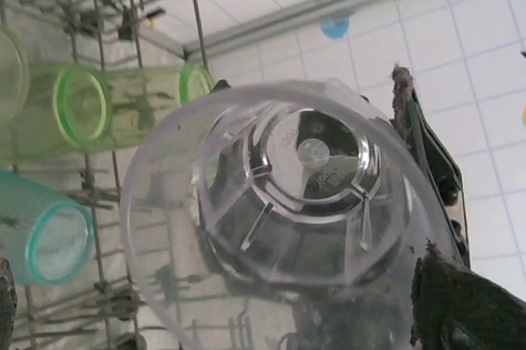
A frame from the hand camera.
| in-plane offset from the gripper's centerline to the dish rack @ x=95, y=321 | left: 0.119 metres and down: 0.307 metres |
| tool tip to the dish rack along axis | 0.234 metres |
